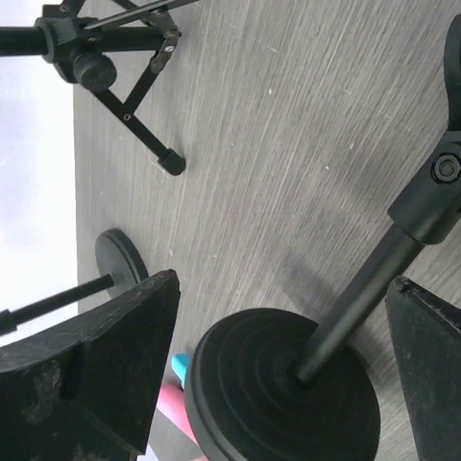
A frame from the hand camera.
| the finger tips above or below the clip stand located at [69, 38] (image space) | below |
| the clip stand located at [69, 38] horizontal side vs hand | left |
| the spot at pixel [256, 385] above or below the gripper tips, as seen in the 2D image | below |
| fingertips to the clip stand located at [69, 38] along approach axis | 5.3 inches |
